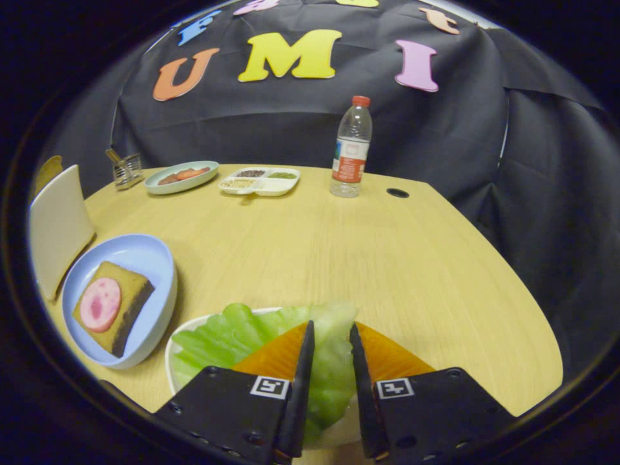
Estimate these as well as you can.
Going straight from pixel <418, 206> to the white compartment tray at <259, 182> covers 349 mm.
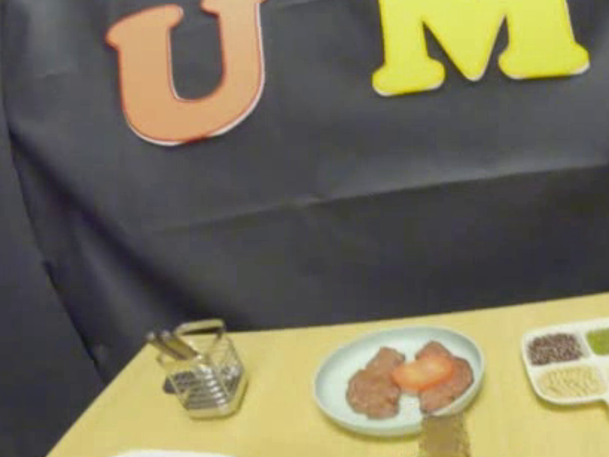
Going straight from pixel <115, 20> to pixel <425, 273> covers 842 mm.
